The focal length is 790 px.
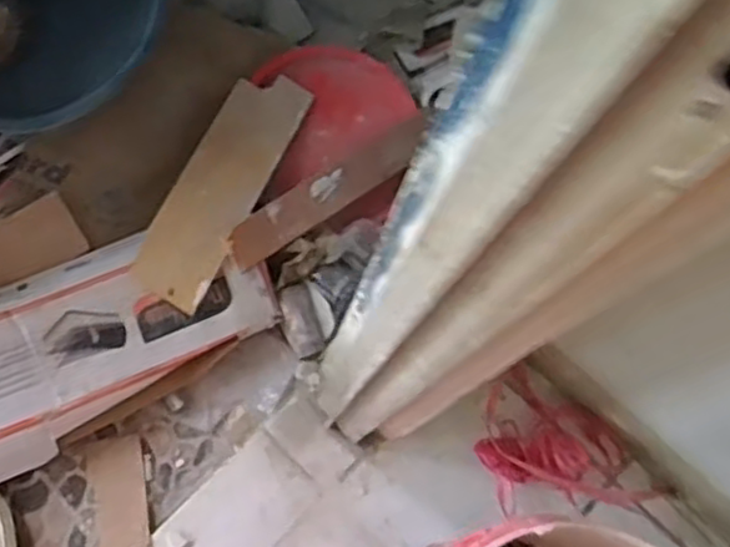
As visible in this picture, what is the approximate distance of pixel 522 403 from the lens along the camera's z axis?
1235 mm

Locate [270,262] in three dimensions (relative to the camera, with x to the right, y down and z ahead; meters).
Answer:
(-0.143, -0.018, 1.167)

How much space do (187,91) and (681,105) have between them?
975 millimetres

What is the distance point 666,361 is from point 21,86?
88.2cm

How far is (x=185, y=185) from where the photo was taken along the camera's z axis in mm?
1134

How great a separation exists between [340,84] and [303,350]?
0.429 meters

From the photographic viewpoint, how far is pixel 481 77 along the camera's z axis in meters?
0.422

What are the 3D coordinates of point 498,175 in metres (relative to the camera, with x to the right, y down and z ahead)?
(0.060, -0.048, 0.387)

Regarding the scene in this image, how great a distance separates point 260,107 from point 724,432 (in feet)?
2.411

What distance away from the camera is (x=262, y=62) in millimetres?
1225

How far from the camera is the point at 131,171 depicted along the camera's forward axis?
112.4 cm

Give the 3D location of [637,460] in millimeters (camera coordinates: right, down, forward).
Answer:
(360, 250, 1209)

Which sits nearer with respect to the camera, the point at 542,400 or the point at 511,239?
the point at 511,239

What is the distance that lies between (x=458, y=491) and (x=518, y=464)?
96 mm

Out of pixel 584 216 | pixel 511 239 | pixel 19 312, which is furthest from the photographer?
pixel 19 312

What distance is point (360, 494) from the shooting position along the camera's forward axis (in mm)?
1153

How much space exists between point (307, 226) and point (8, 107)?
461mm

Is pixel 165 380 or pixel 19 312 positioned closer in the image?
pixel 19 312

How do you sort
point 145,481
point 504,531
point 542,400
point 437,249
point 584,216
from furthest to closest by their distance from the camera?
1. point 542,400
2. point 145,481
3. point 504,531
4. point 437,249
5. point 584,216

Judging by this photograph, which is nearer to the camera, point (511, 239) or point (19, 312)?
point (511, 239)

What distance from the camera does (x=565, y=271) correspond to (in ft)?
1.398

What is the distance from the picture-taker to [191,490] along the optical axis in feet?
3.719

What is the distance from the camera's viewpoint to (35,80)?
1.025 meters
